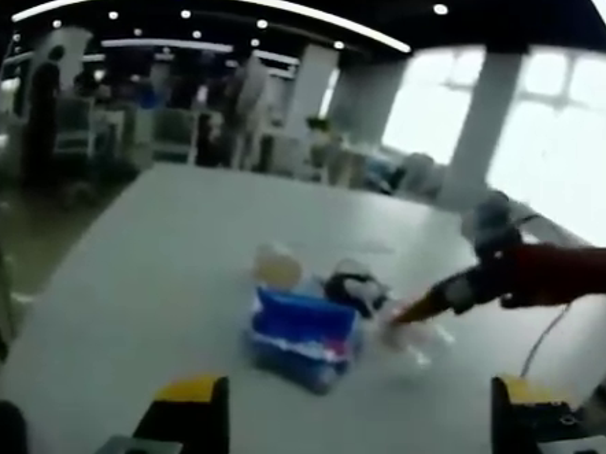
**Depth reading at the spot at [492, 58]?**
2434 millimetres

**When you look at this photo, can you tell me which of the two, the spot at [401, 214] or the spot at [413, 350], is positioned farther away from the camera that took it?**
the spot at [401, 214]

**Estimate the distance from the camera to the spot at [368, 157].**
3145 millimetres

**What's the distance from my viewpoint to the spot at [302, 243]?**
644 millimetres

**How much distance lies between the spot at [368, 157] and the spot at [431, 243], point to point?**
2441 millimetres

